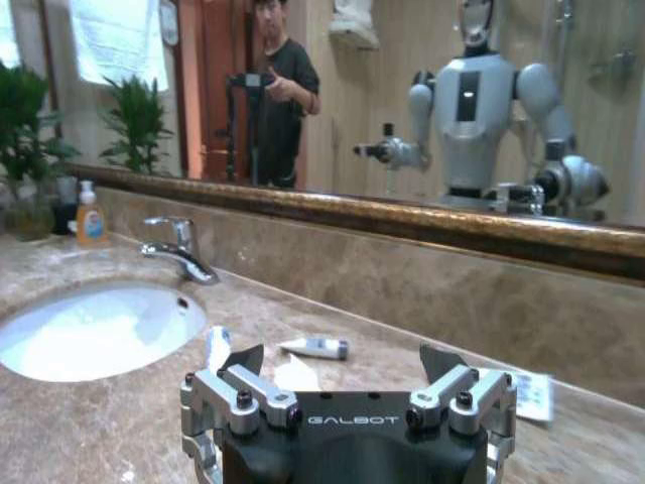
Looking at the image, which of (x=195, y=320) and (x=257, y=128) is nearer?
(x=195, y=320)

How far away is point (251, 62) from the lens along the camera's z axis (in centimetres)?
225.5

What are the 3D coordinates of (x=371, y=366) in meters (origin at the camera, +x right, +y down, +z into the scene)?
(0.074, 0.139, 0.518)

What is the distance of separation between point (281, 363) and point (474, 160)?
1175mm

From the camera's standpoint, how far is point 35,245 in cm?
110.5

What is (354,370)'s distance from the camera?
1.675 feet

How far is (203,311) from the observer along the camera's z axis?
0.692m

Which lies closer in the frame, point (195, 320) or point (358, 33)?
point (195, 320)

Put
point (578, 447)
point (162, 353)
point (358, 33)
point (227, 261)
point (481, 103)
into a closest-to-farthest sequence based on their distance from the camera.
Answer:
point (578, 447) → point (162, 353) → point (227, 261) → point (481, 103) → point (358, 33)

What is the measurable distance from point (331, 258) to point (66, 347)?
1.626 feet

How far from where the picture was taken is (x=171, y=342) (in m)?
0.605

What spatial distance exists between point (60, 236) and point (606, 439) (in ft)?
5.091

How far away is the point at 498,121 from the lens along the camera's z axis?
133.5 cm

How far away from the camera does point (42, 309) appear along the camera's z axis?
71.0 cm

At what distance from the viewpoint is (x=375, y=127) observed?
2.893 meters

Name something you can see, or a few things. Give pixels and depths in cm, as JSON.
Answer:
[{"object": "white tube", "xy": [316, 349], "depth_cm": 53.0}]

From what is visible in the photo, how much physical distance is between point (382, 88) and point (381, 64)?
150 mm

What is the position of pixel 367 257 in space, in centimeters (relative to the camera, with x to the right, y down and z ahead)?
(8.2, 1.2, 63.3)
